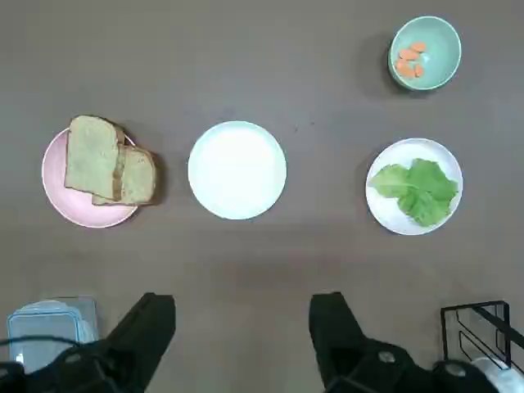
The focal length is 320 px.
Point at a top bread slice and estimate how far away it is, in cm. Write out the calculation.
Pixel: (95, 149)
Edges: (92, 194), (97, 117)
Size in the image = √((97 - 92)² + (194 - 117)²) = 77 px
True size ≈ 13.8 cm
Distance from the camera = focal length × true size / size in the image = 320 × 13.8 / 77 = 57.4 cm
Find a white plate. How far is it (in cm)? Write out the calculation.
Pixel: (403, 151)
Edges: (366, 186), (462, 186)
Size in the image = 462 - 366 = 96 px
True size ≈ 18.7 cm
Distance from the camera = focal length × true size / size in the image = 320 × 18.7 / 96 = 62.3 cm
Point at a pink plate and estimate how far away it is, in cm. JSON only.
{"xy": [71, 204], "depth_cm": 61.4}
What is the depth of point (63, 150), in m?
0.601
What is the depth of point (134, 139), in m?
0.611
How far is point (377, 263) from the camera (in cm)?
63.5
